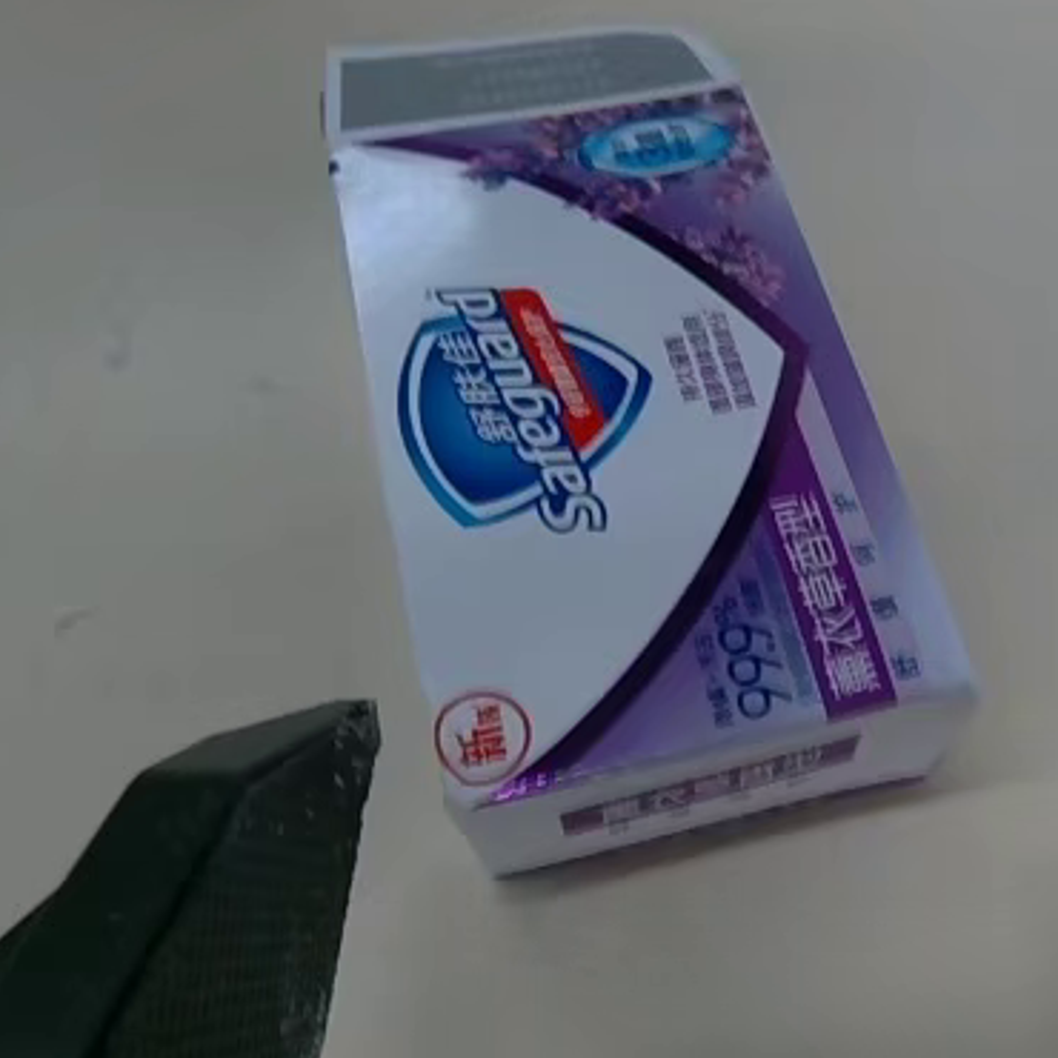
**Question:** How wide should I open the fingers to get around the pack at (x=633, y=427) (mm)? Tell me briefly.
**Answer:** The physical width of the pack at (x=633, y=427) comes out to 59 mm.

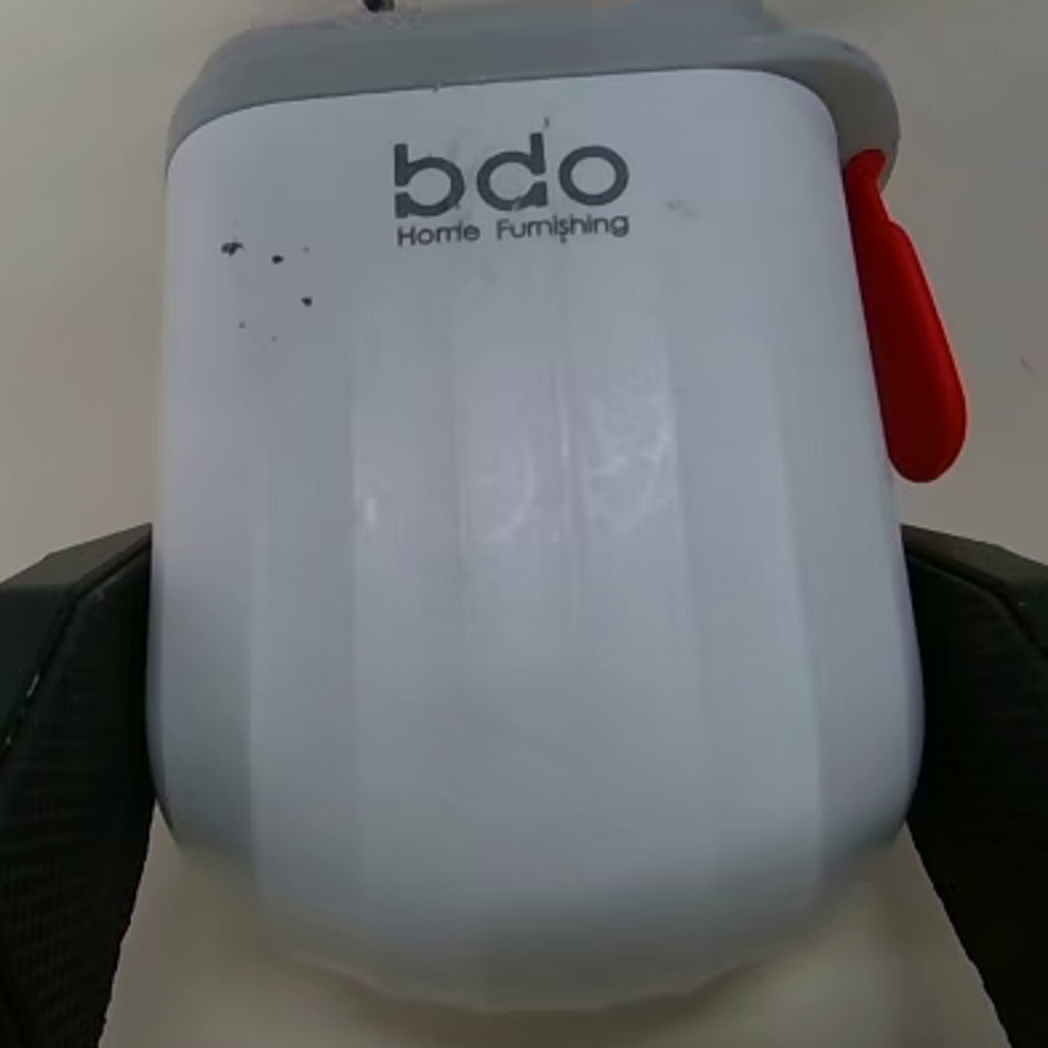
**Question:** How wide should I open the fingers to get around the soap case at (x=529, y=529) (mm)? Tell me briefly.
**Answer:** The physical width of the soap case at (x=529, y=529) comes out to 57 mm.

